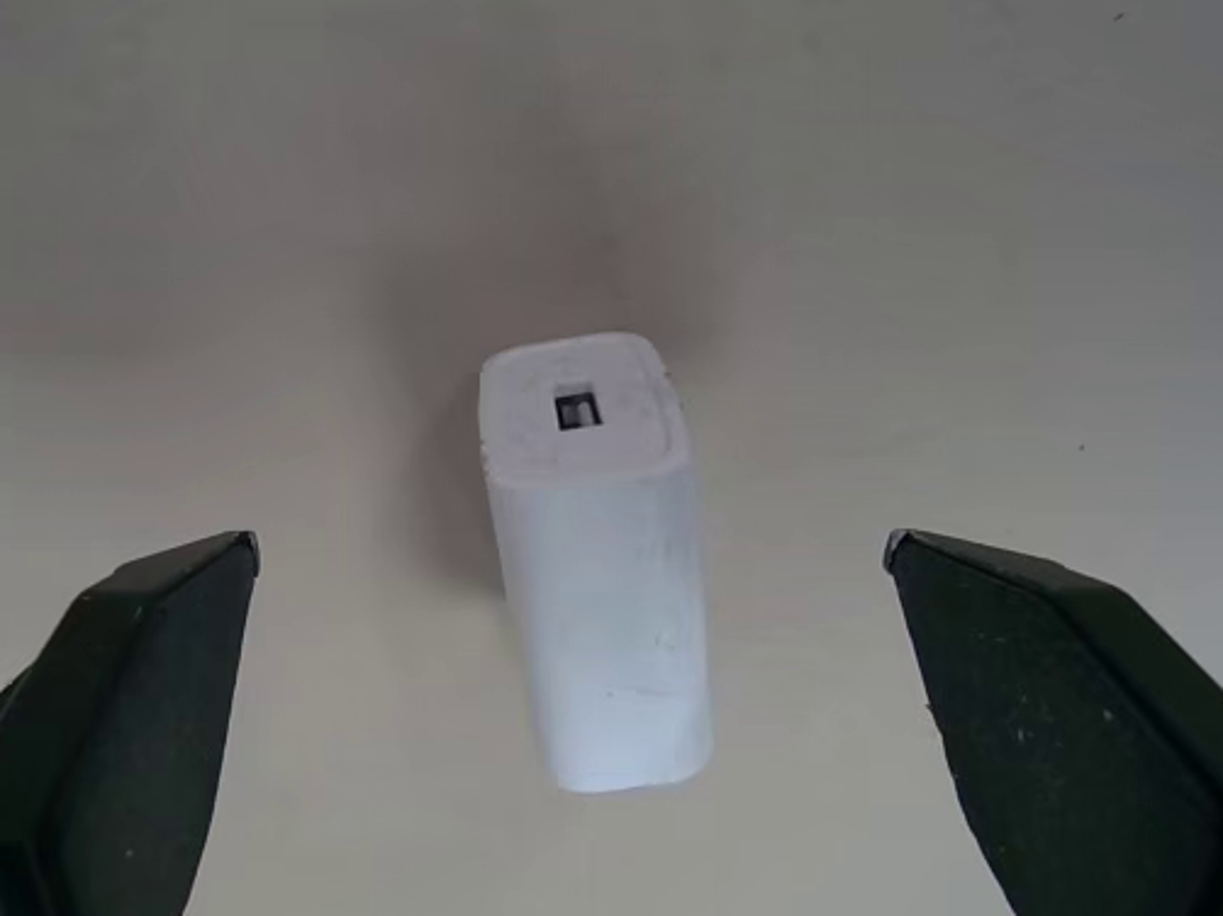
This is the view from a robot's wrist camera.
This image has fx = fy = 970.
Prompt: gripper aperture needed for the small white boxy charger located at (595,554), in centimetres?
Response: 2.1

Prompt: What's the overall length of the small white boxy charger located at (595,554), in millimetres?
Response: 54

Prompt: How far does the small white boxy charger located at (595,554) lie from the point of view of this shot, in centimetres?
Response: 10.0

